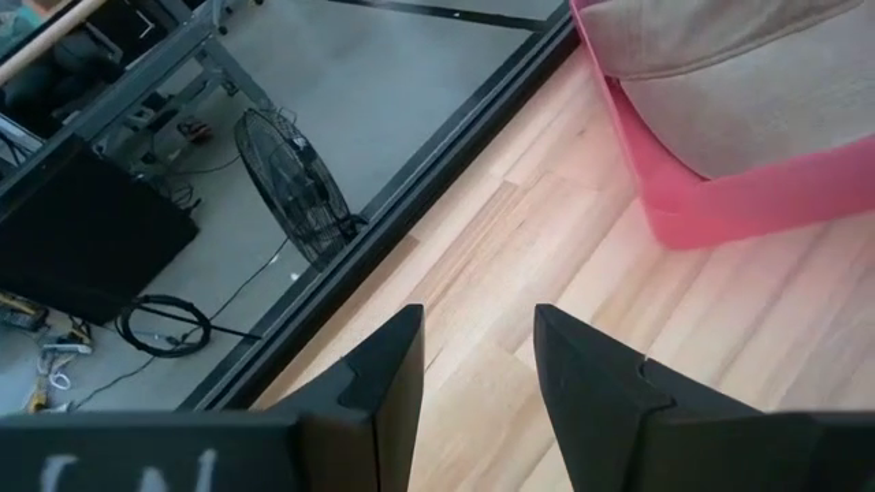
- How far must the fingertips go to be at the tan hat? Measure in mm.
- Around 246 mm, I'd say.
